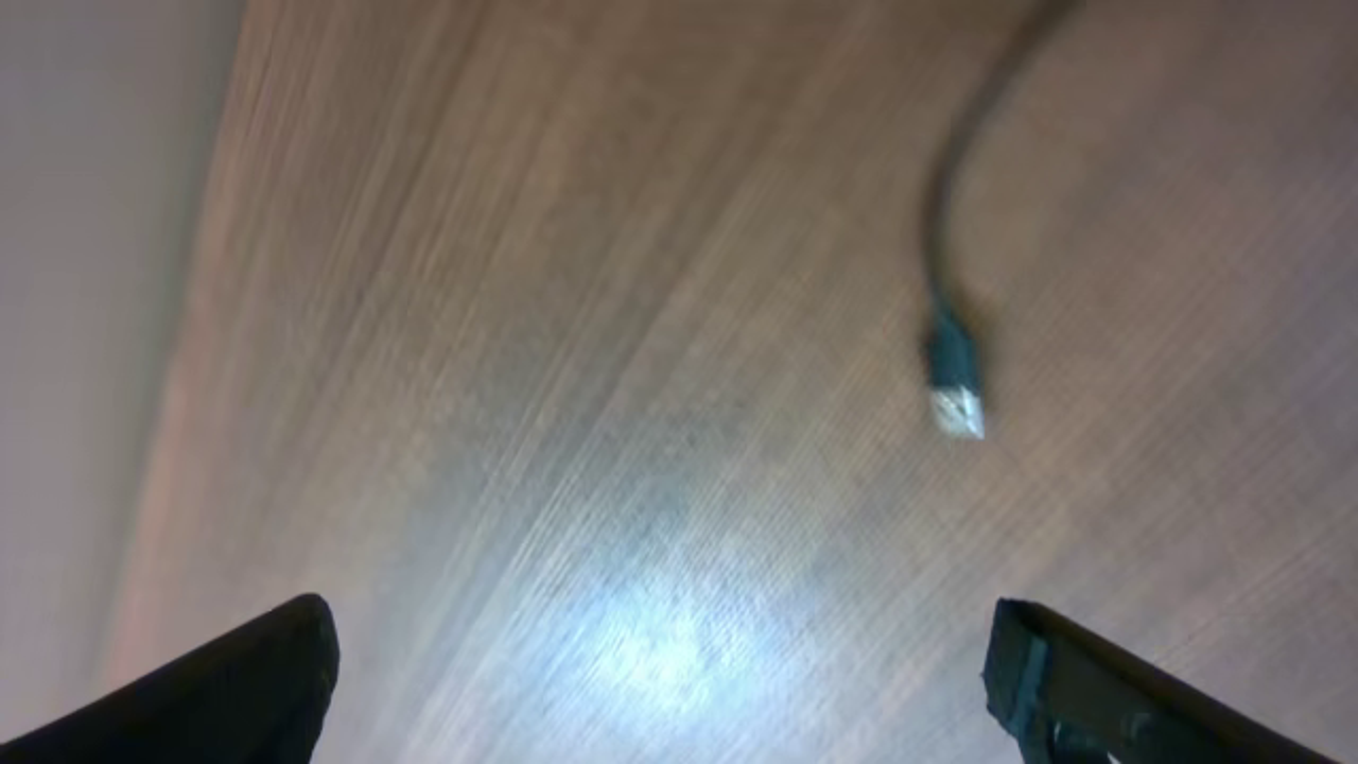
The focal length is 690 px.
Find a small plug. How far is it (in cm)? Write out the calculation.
Position in the image: (949, 351)
Endpoints: (946, 310), (960, 436)
Apparent size = sqrt((960 - 946)**2 + (436 - 310)**2) = 127 px
Physical size ~ 3.7 cm
Depth = focal length * physical size / apparent size = 690 * 3.7 / 127 = 20.1 cm
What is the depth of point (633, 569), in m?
0.26
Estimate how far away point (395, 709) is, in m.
0.34
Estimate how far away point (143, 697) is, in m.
0.06
